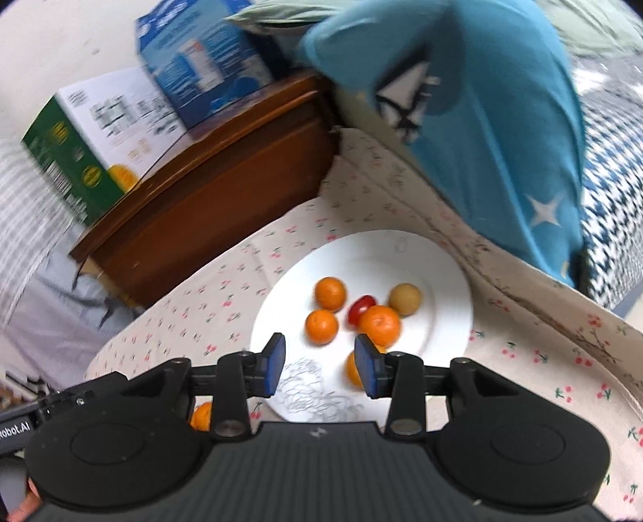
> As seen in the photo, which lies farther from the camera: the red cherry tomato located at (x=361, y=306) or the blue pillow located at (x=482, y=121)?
the red cherry tomato
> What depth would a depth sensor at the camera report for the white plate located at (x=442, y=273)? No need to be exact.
9 inches
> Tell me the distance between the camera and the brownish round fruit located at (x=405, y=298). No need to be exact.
9 inches
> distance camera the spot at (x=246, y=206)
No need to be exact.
16 inches
